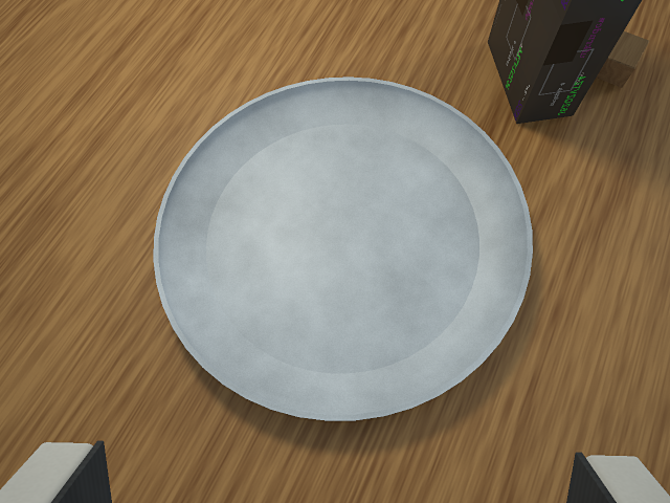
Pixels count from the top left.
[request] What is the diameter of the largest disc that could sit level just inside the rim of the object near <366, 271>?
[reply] 10.4 inches
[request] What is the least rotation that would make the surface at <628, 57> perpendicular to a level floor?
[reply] 90°
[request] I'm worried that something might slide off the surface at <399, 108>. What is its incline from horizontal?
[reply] 31°
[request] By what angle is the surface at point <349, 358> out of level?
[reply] 0°
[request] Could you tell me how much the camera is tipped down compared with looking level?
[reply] 66°
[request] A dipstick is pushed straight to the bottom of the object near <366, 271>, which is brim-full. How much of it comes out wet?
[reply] 0.8 inches
